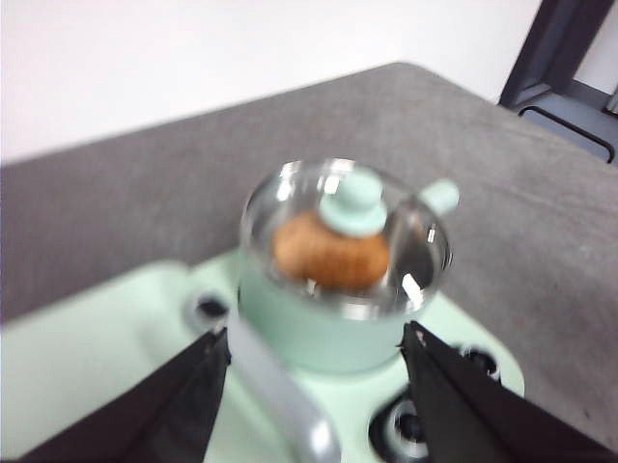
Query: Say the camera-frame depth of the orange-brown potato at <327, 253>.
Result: 324 millimeters, roughly.
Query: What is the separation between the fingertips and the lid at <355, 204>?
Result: approx 184 millimeters
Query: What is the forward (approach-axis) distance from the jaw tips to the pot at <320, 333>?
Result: Roughly 148 millimeters ahead of the tips.
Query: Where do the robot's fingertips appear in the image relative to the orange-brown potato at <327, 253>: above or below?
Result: The robot's fingertips appear below the orange-brown potato at <327, 253> in the image.
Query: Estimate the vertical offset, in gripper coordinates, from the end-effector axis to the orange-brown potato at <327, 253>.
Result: Shift 57 millimeters down.
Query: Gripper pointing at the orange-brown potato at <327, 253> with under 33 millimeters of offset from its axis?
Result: no
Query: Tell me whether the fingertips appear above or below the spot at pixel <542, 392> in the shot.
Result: The fingertips appear above the spot at pixel <542, 392> in the shot.
